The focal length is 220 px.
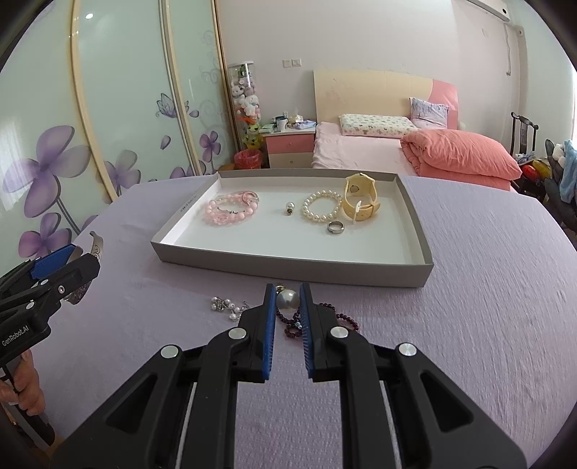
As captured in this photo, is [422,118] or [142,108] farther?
[422,118]

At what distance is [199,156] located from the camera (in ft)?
5.252

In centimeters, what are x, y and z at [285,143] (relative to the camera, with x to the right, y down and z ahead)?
(-2.5, -80.9, 187.4)

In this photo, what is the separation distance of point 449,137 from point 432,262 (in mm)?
1154

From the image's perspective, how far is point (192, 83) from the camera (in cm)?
133.6

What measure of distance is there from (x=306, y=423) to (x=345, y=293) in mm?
128

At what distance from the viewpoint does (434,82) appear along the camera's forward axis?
141.8 centimetres

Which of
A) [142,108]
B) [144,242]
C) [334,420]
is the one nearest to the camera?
[334,420]

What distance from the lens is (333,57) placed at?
5.119ft

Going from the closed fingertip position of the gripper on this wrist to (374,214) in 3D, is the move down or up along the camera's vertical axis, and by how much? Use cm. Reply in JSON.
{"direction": "up", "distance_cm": 6.4}

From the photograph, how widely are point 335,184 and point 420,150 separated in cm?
98.9

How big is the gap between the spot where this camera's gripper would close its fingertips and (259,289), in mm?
101

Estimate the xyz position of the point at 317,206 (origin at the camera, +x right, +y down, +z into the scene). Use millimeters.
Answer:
(44, -40, 326)

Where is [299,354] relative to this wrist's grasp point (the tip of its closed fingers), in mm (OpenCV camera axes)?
(9, 63, 35)

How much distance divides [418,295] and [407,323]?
36 millimetres

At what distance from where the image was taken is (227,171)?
0.395 m

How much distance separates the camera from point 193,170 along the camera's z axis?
5.146 feet

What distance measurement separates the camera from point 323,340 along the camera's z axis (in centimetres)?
7.1

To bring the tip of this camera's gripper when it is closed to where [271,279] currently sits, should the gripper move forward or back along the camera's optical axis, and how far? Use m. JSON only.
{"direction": "forward", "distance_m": 0.101}

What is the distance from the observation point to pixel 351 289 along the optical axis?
0.210 meters

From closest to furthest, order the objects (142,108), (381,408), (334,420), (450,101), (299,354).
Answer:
(381,408), (334,420), (299,354), (142,108), (450,101)

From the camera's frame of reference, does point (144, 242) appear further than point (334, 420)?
Yes

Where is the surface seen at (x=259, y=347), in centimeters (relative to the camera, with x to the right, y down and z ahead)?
(-0.9, 3.7, 6.7)

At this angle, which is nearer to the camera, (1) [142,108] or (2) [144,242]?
(2) [144,242]

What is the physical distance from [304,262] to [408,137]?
1378 millimetres

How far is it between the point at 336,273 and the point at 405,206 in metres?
0.161

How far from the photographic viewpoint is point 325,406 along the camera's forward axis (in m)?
0.128
